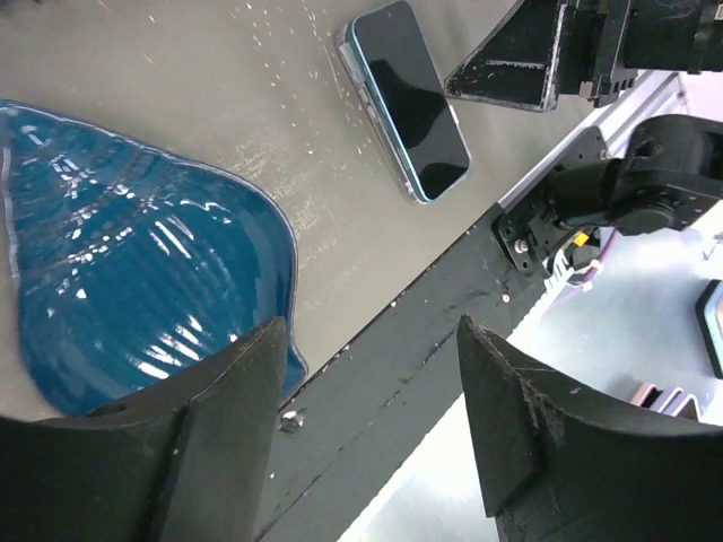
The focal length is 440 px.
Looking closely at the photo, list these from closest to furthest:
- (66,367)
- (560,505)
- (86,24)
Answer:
(560,505) < (66,367) < (86,24)

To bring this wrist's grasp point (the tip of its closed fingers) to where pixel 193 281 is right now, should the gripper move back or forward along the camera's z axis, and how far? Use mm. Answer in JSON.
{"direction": "forward", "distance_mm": 114}

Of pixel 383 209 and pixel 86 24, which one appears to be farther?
pixel 383 209

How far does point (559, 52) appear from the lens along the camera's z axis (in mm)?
239

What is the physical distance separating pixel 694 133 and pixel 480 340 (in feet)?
1.109

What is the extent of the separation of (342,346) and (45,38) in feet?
0.863

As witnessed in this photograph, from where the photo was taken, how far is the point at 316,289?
0.329m

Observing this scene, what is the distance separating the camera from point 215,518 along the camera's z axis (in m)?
0.086

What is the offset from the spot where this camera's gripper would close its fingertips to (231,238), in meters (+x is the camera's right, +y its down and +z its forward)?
(-0.085, -0.039, 0.122)

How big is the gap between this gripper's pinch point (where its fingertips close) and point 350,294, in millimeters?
195

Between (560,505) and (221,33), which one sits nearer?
(560,505)

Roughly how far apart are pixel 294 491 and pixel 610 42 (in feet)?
1.163

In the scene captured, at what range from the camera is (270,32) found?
0.991 ft

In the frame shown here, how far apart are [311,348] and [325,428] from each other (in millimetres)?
63

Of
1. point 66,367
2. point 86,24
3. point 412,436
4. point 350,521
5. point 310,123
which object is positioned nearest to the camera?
point 66,367

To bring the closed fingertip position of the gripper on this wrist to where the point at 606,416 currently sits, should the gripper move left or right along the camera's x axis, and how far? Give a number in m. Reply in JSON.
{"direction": "right", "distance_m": 0.036}

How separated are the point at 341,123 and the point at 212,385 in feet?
0.921

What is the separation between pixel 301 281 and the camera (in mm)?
322

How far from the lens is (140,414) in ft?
0.227

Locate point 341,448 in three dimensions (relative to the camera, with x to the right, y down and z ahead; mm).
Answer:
(-20, 137, 340)

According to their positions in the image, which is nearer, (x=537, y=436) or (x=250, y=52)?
(x=537, y=436)

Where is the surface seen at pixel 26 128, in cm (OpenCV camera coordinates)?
(-16.5, -6.9, 21.1)

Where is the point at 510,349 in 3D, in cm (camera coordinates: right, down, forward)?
(3.6, 2.0, 11.1)

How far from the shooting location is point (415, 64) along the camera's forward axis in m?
0.350

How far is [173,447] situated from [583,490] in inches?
2.41

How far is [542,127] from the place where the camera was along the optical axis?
455 mm

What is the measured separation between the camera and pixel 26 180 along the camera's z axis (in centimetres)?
21.2
